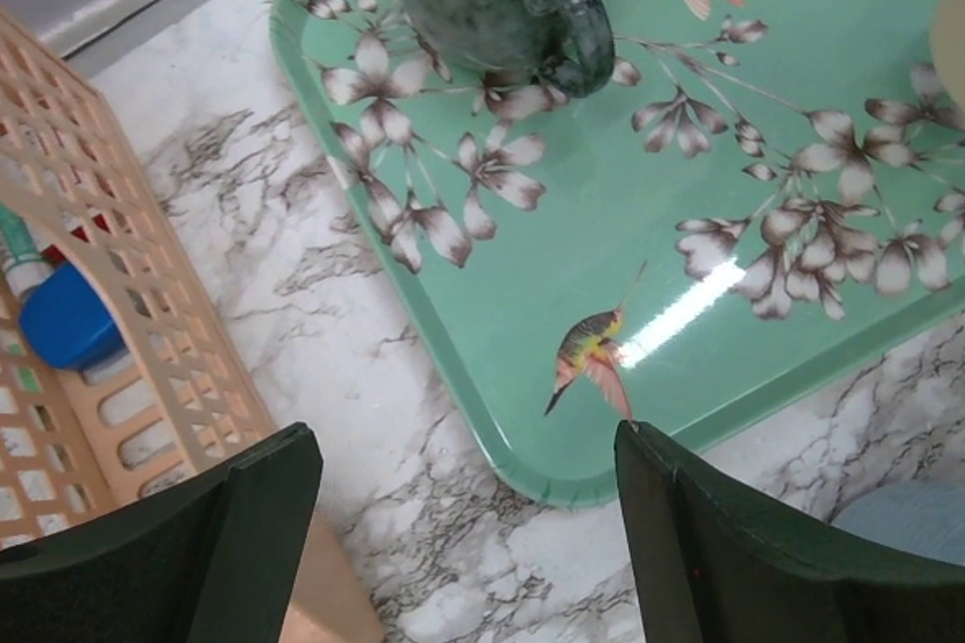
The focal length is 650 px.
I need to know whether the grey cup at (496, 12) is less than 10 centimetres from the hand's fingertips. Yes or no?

no

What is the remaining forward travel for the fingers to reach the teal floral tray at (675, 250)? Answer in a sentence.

Ignoring sideways offset, the teal floral tray at (675, 250) is ahead of the fingertips along the approach axis by 14.9 centimetres.

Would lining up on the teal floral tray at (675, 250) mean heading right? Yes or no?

yes

